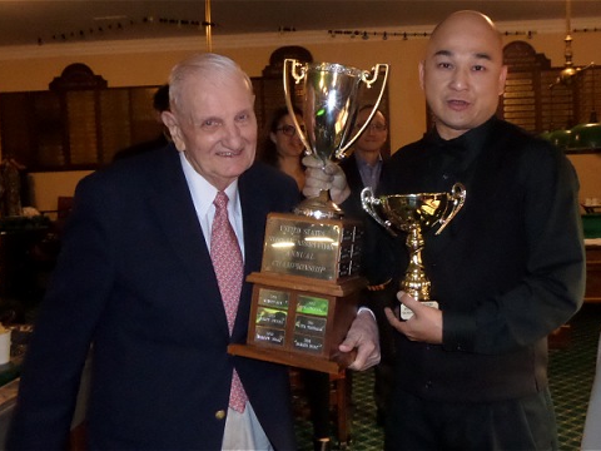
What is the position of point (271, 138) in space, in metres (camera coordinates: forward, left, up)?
(3.76, 0.17, 0.50)

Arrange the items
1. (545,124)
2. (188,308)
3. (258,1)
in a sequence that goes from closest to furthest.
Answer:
(188,308)
(258,1)
(545,124)

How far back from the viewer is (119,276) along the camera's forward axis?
1474 mm

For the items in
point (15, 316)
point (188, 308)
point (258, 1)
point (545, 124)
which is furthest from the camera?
point (545, 124)

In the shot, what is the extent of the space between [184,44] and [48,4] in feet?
7.94

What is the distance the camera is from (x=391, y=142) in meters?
9.14

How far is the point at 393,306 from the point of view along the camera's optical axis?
1.76m

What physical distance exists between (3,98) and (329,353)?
968 centimetres

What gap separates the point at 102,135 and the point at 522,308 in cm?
893

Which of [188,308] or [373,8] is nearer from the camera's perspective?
[188,308]

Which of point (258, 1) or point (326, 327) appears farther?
point (258, 1)

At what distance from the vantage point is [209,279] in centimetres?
147

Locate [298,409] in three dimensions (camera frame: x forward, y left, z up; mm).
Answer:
(3763, 10, -1051)

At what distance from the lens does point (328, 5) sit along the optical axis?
752cm

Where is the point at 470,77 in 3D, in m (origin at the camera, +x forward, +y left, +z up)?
(1.62, -0.42, 0.37)

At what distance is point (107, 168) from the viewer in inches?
60.5

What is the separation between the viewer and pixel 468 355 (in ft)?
5.27

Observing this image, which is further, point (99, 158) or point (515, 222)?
point (99, 158)

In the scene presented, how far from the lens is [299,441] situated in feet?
11.3

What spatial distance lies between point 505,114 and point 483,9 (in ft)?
5.25

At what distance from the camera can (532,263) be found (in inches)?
60.8

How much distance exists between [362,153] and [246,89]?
9.62ft

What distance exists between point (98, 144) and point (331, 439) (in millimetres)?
7332
